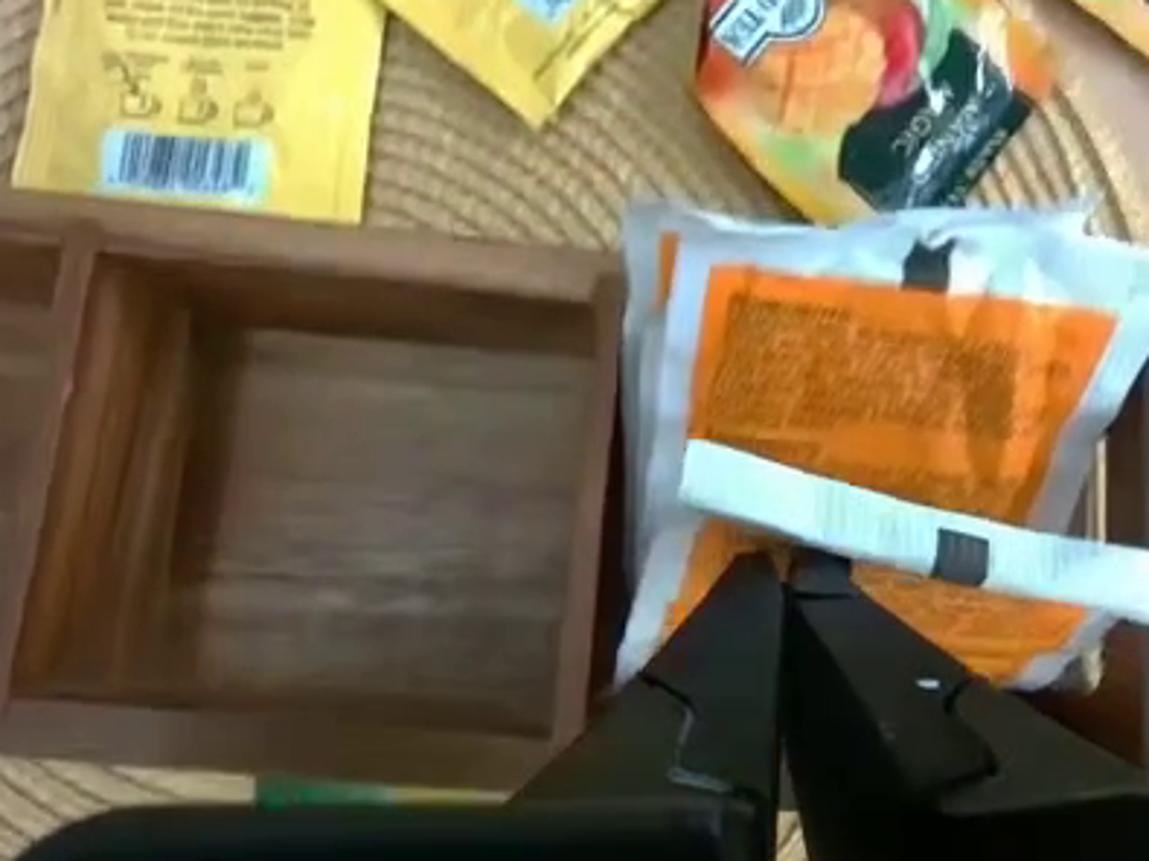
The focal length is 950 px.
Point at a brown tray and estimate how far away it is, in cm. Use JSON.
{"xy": [219, 510], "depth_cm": 17.3}
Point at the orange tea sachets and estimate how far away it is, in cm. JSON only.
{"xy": [900, 408], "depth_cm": 12.3}
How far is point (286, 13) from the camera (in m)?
0.190
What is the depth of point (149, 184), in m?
0.180
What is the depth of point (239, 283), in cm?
15.3
